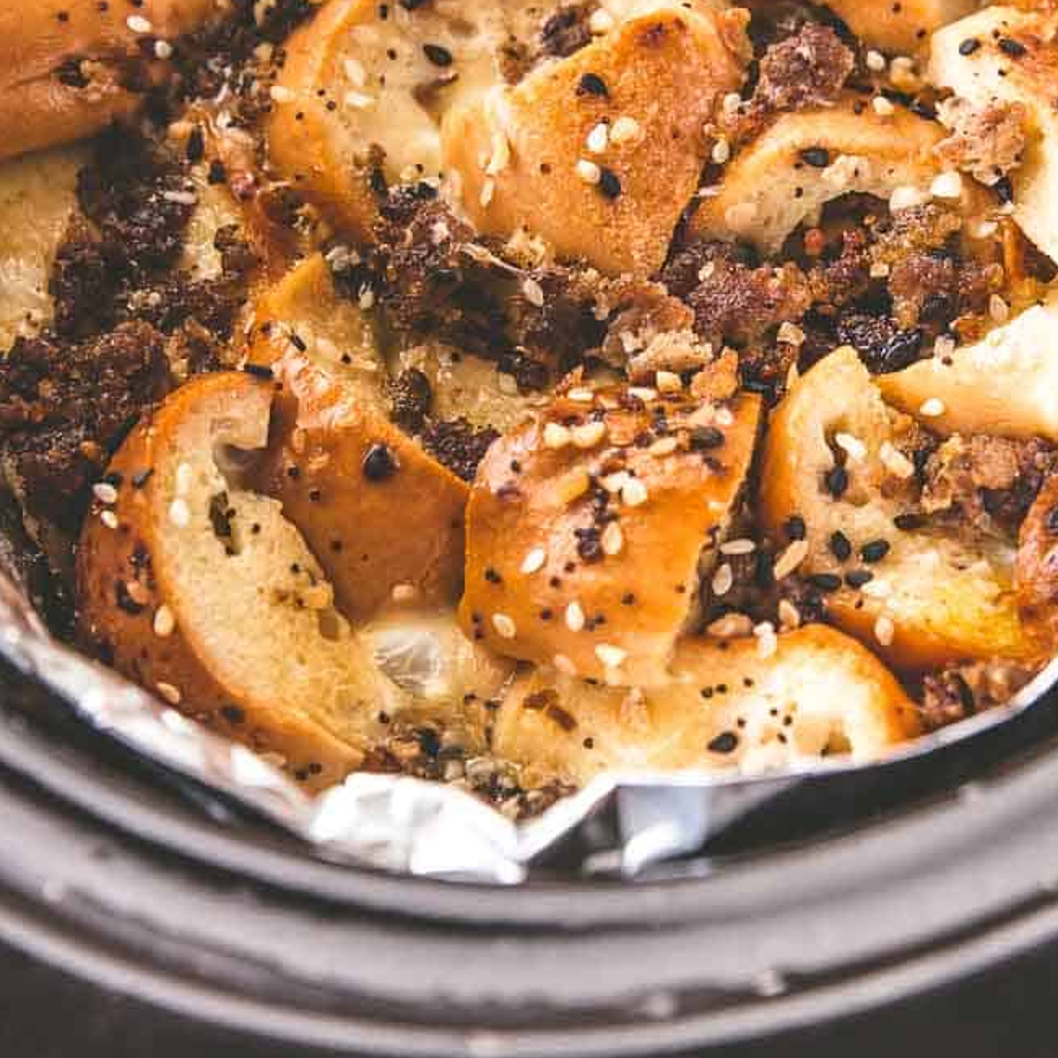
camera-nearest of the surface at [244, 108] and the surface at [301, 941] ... surface at [301, 941]
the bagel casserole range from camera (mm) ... 614
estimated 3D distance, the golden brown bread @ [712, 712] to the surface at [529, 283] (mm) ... 67
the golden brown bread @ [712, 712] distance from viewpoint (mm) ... 575
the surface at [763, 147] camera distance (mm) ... 608
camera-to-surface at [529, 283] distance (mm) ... 609
